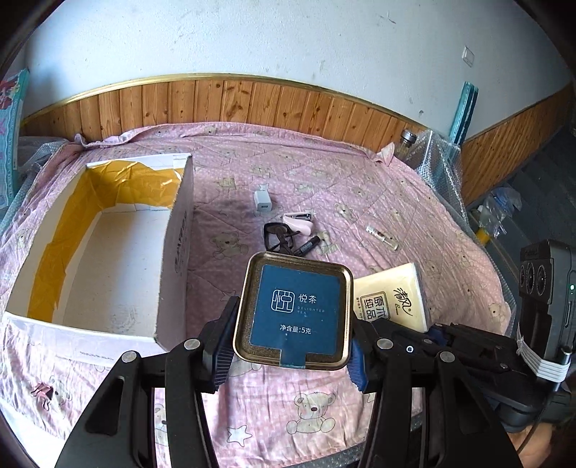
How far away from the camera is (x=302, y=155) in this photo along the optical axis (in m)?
0.68

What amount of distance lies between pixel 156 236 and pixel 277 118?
1.855 feet

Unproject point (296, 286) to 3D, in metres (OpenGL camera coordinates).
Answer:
(0.004, -0.018, -0.091)

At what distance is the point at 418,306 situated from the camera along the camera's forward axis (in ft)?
0.43

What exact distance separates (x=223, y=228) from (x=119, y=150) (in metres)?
0.51

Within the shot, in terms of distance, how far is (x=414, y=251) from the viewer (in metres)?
0.46

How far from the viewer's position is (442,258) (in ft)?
1.54

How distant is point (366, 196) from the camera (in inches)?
22.81

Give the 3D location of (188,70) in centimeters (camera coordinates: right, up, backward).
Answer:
(-30.6, 53.7, -47.3)

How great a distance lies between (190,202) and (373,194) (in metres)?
0.49

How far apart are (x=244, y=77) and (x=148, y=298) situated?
661 mm

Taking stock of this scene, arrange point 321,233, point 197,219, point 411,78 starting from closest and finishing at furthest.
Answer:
point 197,219
point 321,233
point 411,78

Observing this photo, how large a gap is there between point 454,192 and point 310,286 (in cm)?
96.8

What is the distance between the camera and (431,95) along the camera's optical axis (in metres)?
0.65

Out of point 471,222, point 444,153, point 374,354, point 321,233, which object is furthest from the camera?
point 471,222

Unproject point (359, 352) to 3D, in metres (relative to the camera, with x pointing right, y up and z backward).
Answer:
(0.028, -0.042, -0.075)

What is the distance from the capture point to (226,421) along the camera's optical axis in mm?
181

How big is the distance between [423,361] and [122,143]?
0.85 m

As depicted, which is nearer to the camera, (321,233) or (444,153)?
(321,233)

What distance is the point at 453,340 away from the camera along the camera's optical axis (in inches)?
5.16

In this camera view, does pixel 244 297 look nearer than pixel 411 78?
Yes

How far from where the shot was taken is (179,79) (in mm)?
480

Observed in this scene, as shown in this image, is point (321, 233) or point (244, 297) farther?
point (321, 233)
